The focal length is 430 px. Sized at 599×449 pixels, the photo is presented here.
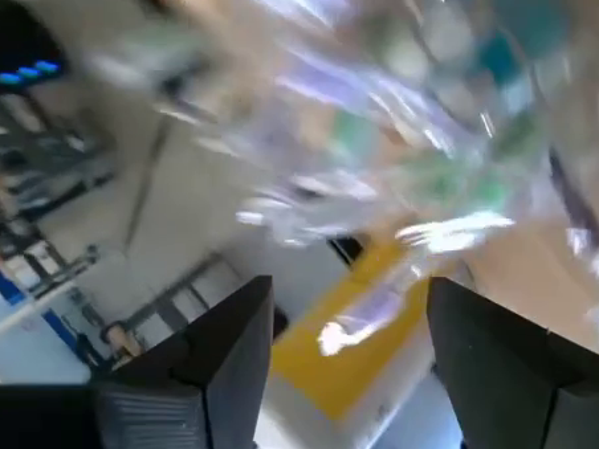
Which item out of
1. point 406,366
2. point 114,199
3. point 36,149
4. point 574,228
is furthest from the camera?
point 114,199

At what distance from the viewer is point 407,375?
31.6 cm

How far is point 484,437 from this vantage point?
0.251ft

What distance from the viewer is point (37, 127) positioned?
131.80 inches

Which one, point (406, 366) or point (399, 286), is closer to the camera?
point (399, 286)

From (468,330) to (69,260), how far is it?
4.16 m

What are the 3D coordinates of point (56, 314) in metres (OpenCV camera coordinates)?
(-2.042, 0.758, 3.672)

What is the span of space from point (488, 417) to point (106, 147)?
3.84m

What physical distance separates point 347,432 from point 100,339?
404.6 centimetres

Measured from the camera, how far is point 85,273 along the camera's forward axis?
380.5cm

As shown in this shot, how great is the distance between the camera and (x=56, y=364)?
12.075ft

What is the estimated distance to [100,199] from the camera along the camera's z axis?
3783 millimetres

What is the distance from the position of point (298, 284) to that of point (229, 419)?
2.56m

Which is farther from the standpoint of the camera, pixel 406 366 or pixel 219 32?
pixel 219 32

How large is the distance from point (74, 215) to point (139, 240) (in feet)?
2.14

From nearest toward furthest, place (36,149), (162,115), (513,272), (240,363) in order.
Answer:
(240,363), (513,272), (162,115), (36,149)

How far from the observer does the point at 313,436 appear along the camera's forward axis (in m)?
0.28

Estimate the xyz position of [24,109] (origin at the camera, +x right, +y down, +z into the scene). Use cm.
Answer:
(-206.2, -86.6, 329.2)

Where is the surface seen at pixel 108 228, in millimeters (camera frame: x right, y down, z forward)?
(-1688, 35, 3858)

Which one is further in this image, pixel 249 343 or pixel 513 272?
pixel 513 272

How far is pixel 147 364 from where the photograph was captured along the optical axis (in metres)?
0.07

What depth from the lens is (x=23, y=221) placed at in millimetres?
3505

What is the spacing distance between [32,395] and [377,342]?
11.55 inches
